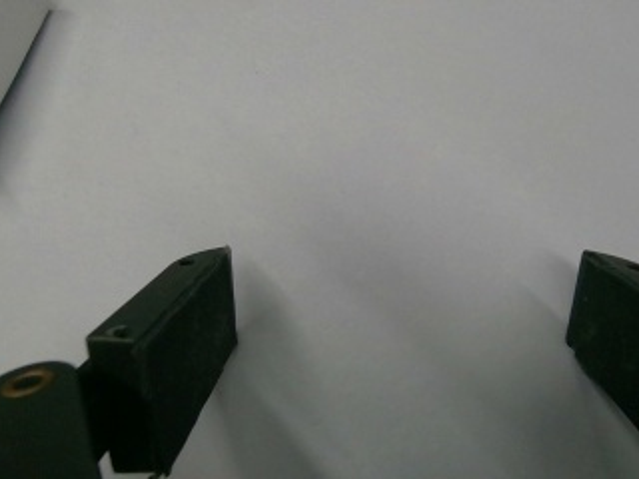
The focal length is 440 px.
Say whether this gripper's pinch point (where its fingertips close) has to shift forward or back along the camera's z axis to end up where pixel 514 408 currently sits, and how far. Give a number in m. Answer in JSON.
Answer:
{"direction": "back", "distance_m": 0.020}

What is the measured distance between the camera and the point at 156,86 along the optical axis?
0.15 m

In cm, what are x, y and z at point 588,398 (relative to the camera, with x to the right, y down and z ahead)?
(5.9, 3.5, 9.0)

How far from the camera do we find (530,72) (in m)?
0.14

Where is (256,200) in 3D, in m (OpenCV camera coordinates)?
(-0.017, -0.011, 0.122)

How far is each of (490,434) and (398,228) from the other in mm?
53

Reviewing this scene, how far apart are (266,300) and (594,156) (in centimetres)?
10.2

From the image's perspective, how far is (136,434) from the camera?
0.207 feet

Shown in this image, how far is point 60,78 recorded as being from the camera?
152 millimetres

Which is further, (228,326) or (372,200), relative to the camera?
(372,200)

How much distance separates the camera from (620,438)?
8.6 cm

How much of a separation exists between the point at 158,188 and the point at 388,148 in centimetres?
6.6

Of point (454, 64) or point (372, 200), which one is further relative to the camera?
point (454, 64)

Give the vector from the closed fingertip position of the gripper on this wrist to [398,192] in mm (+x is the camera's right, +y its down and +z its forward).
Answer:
(3, -19, 8)

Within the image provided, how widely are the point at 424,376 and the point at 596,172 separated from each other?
0.08 m

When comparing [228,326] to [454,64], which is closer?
[228,326]

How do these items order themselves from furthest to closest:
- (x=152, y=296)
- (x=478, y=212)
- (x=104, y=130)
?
(x=104, y=130), (x=478, y=212), (x=152, y=296)

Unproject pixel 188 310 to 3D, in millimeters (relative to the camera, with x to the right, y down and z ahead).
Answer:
(-21, 11, 71)

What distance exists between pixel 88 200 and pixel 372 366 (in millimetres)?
90

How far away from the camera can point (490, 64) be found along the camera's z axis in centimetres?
14.2

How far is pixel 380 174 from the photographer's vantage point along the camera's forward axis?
0.403 ft

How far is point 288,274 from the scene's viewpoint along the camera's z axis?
0.361 feet

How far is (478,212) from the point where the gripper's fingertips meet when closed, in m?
0.03

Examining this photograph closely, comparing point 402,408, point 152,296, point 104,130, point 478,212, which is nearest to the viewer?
point 152,296

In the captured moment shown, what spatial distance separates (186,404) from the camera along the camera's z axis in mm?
71

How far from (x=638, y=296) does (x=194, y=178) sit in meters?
0.11

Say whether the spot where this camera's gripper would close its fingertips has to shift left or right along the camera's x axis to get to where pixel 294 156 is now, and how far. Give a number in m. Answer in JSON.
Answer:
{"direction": "left", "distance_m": 0.026}
